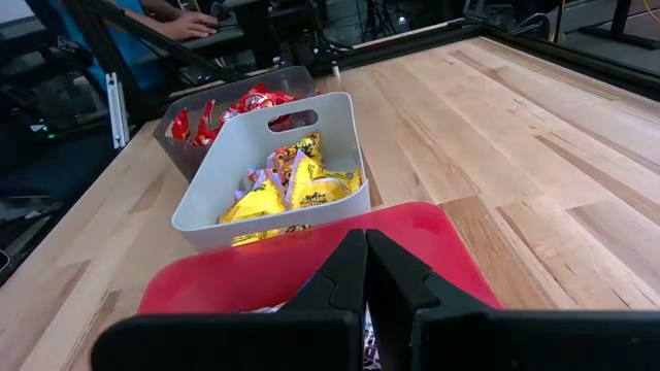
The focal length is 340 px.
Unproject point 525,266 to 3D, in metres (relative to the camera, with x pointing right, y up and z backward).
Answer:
(0.133, -0.057, -0.233)

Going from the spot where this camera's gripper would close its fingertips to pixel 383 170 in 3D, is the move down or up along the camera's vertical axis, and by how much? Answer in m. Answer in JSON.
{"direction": "up", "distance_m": 0.035}

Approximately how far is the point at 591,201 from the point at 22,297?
52.4cm

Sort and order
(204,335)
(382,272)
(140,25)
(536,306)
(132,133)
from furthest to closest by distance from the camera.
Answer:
(132,133), (140,25), (536,306), (382,272), (204,335)

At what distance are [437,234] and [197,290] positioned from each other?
15.7cm

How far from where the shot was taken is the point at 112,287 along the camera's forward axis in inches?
12.09

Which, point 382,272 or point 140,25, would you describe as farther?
point 140,25

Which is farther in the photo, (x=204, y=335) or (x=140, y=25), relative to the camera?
(x=140, y=25)

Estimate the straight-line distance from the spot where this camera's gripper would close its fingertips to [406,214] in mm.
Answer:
108

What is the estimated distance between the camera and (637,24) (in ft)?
9.229

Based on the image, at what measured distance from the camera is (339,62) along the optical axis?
0.690m

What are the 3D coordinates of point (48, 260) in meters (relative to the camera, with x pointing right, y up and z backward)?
(-0.318, -0.083, -0.365)

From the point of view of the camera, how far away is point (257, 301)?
0.234 metres

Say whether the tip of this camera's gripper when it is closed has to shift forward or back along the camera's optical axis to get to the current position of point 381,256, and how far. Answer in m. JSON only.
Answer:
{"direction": "back", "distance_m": 0.026}

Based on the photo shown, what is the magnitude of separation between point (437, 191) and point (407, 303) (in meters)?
0.273

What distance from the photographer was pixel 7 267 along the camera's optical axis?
36.1 cm

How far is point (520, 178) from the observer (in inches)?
12.13

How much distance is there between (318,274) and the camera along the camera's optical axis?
0.240 feet

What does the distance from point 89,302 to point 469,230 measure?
33.9cm

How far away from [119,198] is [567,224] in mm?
508

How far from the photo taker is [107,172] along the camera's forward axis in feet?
1.725

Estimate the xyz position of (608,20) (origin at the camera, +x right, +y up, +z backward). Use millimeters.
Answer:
(2441, 1482, -2963)

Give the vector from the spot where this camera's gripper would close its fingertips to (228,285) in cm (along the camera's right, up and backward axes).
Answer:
(-8.3, -4.9, -11.5)

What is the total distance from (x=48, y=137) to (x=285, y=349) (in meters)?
0.910

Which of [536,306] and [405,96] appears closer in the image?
[536,306]

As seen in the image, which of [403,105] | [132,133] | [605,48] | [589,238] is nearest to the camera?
[589,238]

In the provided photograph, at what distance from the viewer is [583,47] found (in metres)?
2.713
